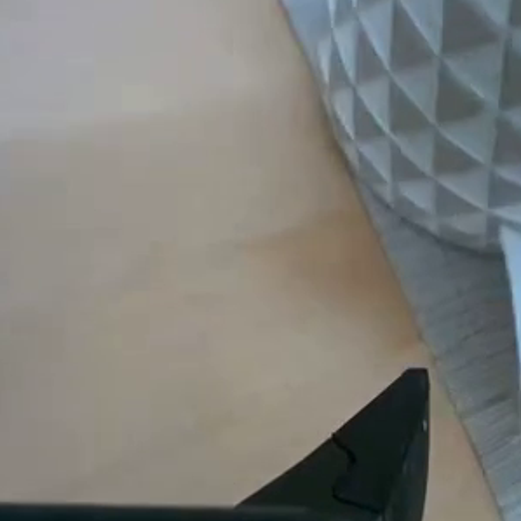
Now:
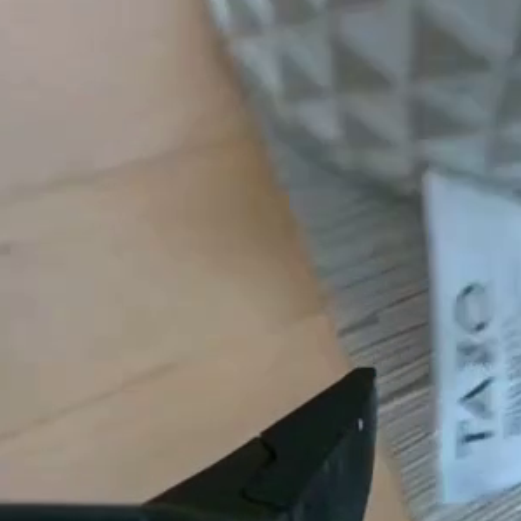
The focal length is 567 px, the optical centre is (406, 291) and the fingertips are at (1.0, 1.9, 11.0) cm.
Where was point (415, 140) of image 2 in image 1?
[485, 206]
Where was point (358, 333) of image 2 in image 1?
[449, 358]
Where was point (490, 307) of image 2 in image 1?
out of view
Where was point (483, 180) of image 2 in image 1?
out of view
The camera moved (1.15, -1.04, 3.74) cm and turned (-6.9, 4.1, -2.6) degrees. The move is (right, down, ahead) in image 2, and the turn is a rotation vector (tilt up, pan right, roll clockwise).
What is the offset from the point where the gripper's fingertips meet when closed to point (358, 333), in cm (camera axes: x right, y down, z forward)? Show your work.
In image 1: (449, 358)
Lens distortion: small
Corrected for the turn = (449, 358) rotated by (6.9, -4.1, 2.6) degrees = (407, 290)
Parallax in x = 407 − 358 = 49 px
Pixels from centre = 407 − 406 = 1 px
Depth = (focal length × move right − pixels from centre × move ahead) ÷ parallax = (567 × 1.15 − 1 × 3.74) ÷ 49 = (652.05 − 3.74) ÷ 49 = 648.31 ÷ 49 = 13.2 cm
Right of the camera = (x − centre x) × depth ÷ focal length = (358 − 406) × 13.2 ÷ 567 = -1.1 cm
Down from the camera = (y − centre y) × depth ÷ focal length = (333 − 291) × 13.2 ÷ 567 = 1.0 cm
Offset = (right, down, depth) − fingertips = (-1.1, 1.0, 13.2) − (1.0, 1.9, 11.0) = (-2.1, -0.9, 2.2) cm
Is that point where the fingertips would close? no
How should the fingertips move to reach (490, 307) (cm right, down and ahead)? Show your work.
In image 1: out of view, so can't triangulate
Depth ≈ 13.6 cm
Right of the camera = (x − centre x) × depth ÷ focal length = (490 − 406) × 13.6 ÷ 567 = 2.0 cm
Down from the camera = (y − centre y) × depth ÷ focal length = (307 − 291) × 13.6 ÷ 567 = 0.4 cm
Offset = (right, down, depth) − fingertips = (2.0, 0.4, 13.6) − (1.0, 1.9, 11.0) = (1.0, -1.5, 2.6) cm
Is that point where the fingertips would close? no
